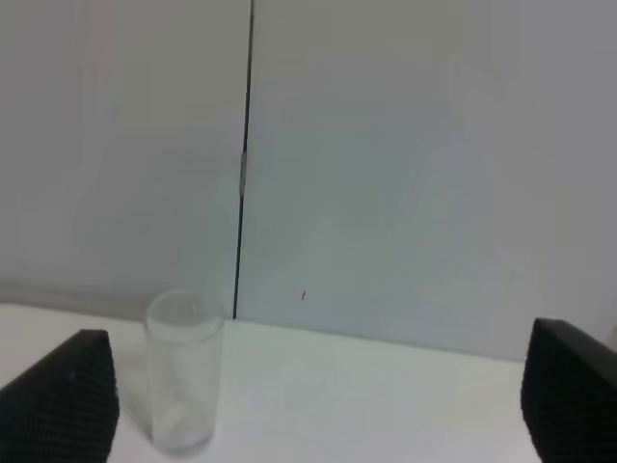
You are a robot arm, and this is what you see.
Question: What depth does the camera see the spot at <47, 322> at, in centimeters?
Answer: 61 cm.

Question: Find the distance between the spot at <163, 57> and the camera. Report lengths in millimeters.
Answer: 499 mm.

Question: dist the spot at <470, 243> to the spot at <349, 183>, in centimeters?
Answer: 14 cm.

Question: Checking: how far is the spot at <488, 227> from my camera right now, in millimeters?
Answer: 566 mm.

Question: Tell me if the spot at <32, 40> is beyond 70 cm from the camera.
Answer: Nope.

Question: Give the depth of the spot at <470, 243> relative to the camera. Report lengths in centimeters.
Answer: 58 cm.

